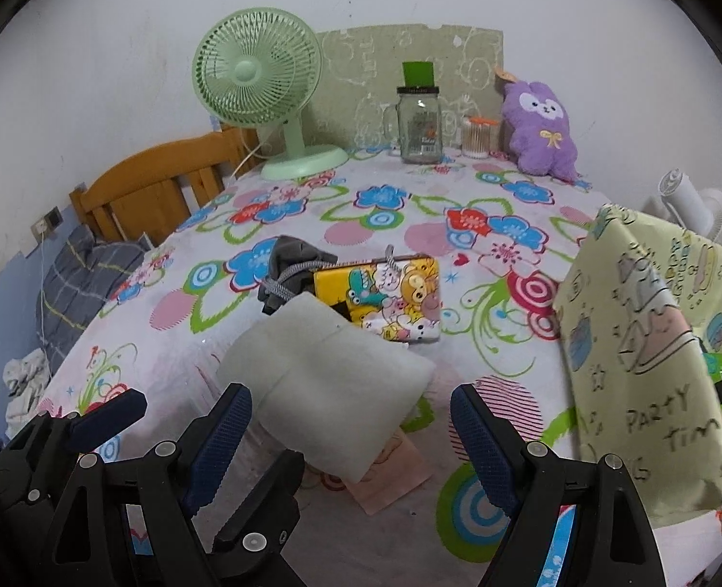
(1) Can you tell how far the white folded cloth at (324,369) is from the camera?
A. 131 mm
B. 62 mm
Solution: A. 131 mm
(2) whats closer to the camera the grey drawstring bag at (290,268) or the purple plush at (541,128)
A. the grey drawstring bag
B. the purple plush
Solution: A. the grey drawstring bag
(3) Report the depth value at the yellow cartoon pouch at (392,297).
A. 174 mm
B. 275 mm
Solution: A. 174 mm
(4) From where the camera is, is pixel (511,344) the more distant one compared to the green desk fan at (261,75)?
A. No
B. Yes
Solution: A. No
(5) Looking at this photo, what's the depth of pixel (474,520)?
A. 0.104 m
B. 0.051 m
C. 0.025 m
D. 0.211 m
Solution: A. 0.104 m
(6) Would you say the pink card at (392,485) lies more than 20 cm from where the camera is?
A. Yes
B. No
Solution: B. No
